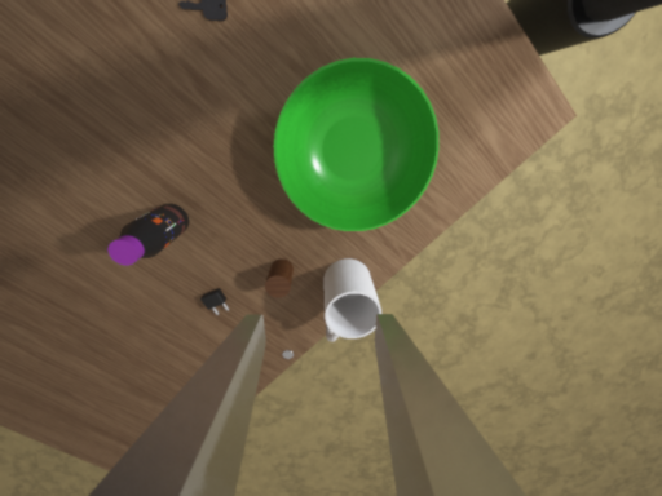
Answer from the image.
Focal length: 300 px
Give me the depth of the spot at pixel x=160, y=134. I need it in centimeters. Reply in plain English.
I'd say 38.6 cm.
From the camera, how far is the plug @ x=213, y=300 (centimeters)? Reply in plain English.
Close to 46.8 cm.
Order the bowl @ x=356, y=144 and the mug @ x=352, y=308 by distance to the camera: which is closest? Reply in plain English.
It looks like the bowl is nearer.
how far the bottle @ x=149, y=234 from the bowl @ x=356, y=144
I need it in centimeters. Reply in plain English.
Roughly 27.7 cm in a straight line.
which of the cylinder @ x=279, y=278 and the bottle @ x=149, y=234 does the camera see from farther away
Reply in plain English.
I'd go with the cylinder.
